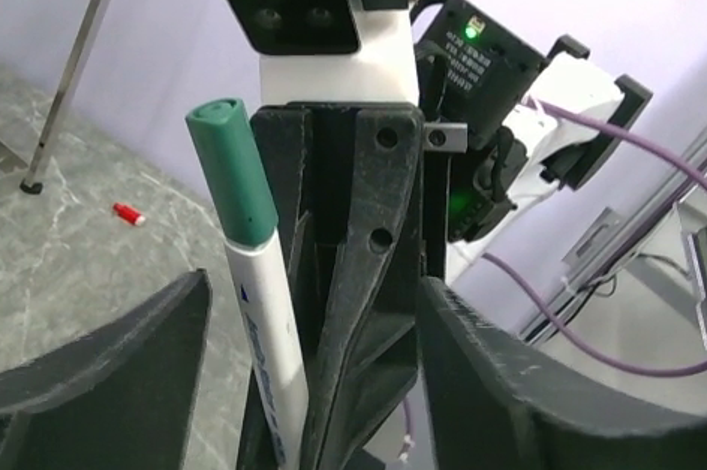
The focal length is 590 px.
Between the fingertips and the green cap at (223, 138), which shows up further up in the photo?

the green cap at (223, 138)

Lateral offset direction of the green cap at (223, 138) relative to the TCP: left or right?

left

